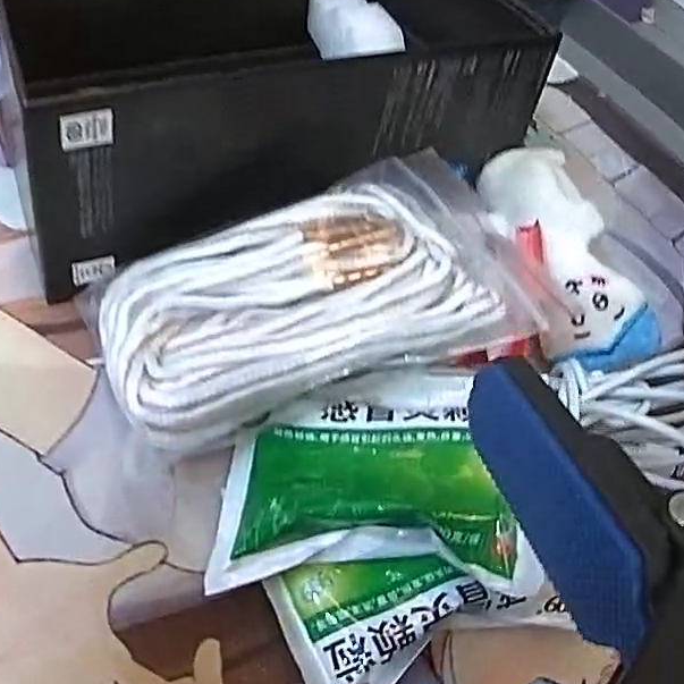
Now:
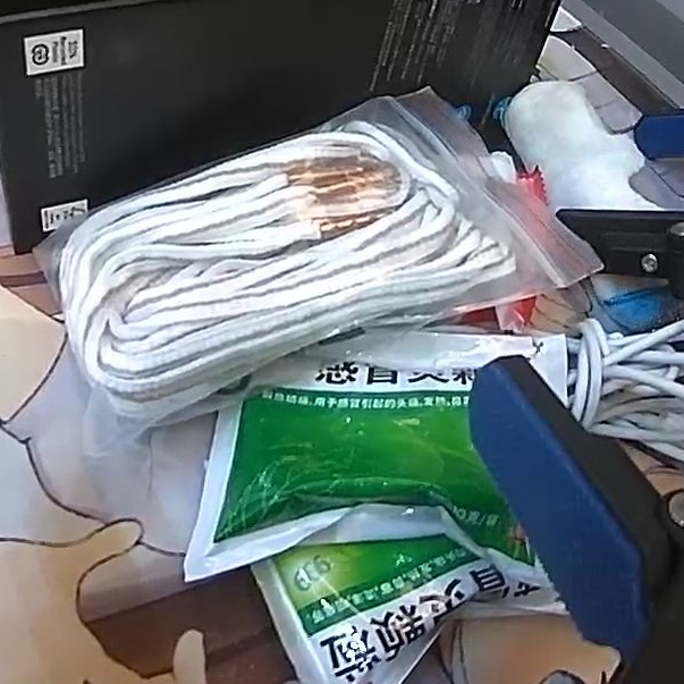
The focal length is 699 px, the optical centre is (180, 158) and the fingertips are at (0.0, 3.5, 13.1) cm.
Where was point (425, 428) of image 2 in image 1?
[417, 460]
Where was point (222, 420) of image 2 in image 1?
[238, 453]
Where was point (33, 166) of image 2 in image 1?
[65, 225]
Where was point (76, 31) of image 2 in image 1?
[106, 111]
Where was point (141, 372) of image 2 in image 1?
[176, 408]
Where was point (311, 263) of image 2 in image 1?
[324, 312]
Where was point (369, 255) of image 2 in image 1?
[375, 305]
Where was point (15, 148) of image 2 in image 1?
[48, 208]
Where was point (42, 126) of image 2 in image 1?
[74, 191]
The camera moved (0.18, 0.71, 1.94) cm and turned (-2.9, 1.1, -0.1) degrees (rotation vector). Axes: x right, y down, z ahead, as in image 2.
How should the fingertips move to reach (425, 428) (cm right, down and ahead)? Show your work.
In image 1: (417, 460)
Lens distortion: too large to triangulate
Estimated depth ≈ 12.8 cm
Right of the camera ≈ 5.0 cm
Down from the camera ≈ 5.5 cm
From the fingertips = (right, down, depth) - fingertips = (5.0, 5.5, 12.8) - (0.0, 3.5, 13.1) = (5.0, 2.0, -0.3) cm
Between the fingers? no
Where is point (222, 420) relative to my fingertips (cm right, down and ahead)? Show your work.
In image 1: (238, 453)
Lens distortion: too large to triangulate
Estimated depth ≈ 14.7 cm
Right of the camera ≈ 0.9 cm
Down from the camera ≈ 5.8 cm
From the fingertips = (right, down, depth) - fingertips = (0.9, 5.8, 14.7) - (0.0, 3.5, 13.1) = (0.9, 2.3, 1.6) cm
Between the fingers? no
